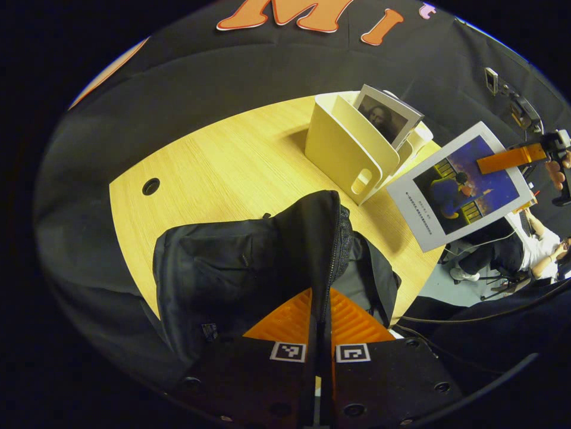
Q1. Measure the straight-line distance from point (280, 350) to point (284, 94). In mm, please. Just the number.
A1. 680

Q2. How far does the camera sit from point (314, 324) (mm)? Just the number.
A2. 88

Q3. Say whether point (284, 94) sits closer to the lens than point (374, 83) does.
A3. yes

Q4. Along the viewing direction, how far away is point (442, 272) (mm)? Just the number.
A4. 1101

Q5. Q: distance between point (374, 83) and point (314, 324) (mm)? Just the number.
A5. 1044

